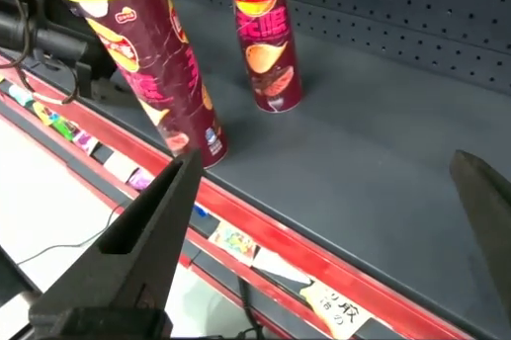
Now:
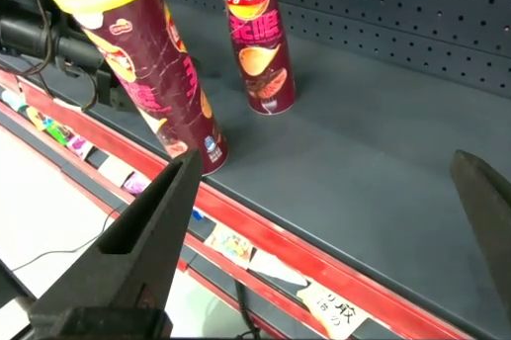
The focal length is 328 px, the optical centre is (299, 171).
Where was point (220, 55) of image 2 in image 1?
[226, 52]
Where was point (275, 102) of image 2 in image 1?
[281, 100]
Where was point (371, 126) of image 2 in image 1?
[378, 124]
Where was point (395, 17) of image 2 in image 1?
[404, 15]
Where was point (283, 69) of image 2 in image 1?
[290, 67]
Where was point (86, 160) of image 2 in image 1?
[91, 155]
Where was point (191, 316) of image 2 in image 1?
[193, 312]
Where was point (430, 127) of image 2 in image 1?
[438, 126]
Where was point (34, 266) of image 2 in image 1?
[39, 259]
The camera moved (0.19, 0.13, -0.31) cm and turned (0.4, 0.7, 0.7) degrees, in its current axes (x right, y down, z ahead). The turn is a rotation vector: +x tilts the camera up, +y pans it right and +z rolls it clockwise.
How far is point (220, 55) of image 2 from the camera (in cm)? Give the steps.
Match in image 1: (226, 52)
Lens distortion: small
Without the rotation = (226, 52) rotated by (-0.4, -0.7, -0.7) degrees = (221, 55)
Parallax in x = 221 - 220 = 1 px, too small to triangulate
Depth by eye ≈ 52.0 cm
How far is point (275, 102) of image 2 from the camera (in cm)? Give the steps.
Match in image 1: (281, 100)
Lens distortion: small
Without the rotation = (281, 100) rotated by (-0.4, -0.7, -0.7) degrees = (276, 103)
Parallax in x = 276 - 275 = 1 px, too small to triangulate
Depth by eye ≈ 40.7 cm
